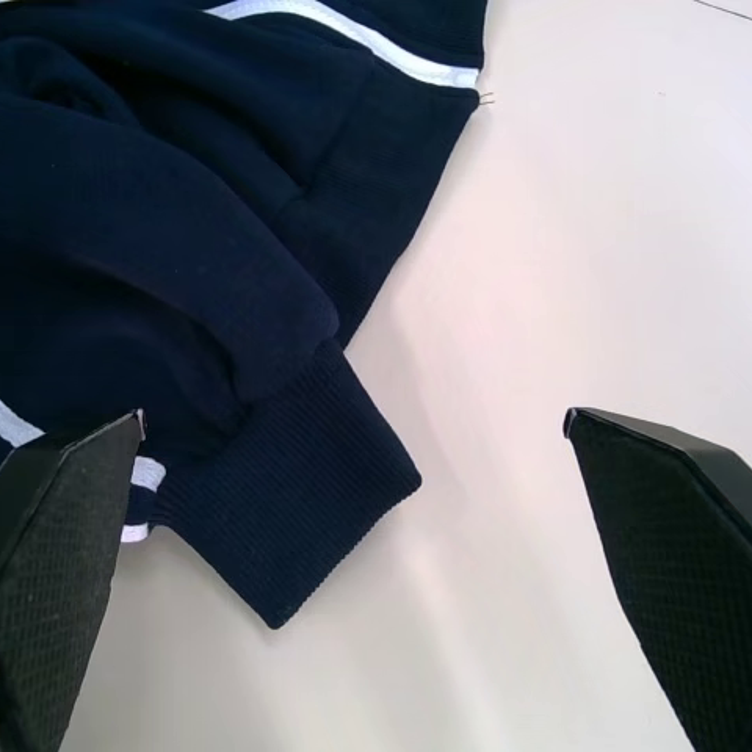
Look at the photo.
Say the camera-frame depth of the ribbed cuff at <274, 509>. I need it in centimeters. 14.8 cm from the camera.
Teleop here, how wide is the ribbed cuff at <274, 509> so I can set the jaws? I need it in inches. About 1.5 in.
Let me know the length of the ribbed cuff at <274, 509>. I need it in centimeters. Around 5.4 cm, longest side.
